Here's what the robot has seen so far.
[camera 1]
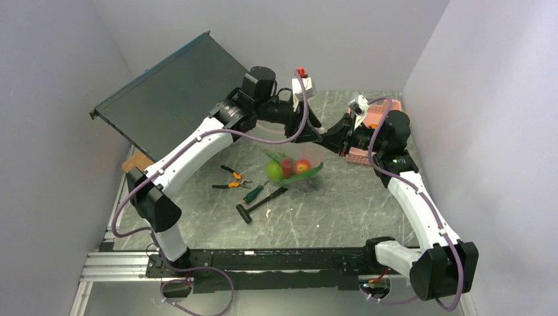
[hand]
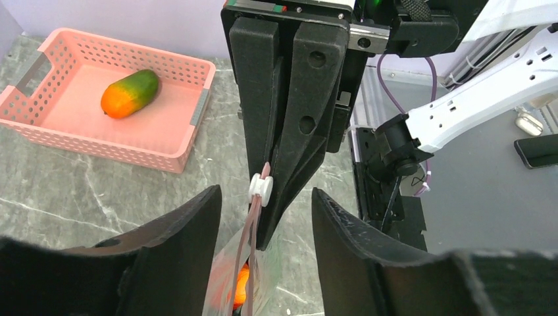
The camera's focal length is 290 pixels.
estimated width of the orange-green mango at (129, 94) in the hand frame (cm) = 6.2
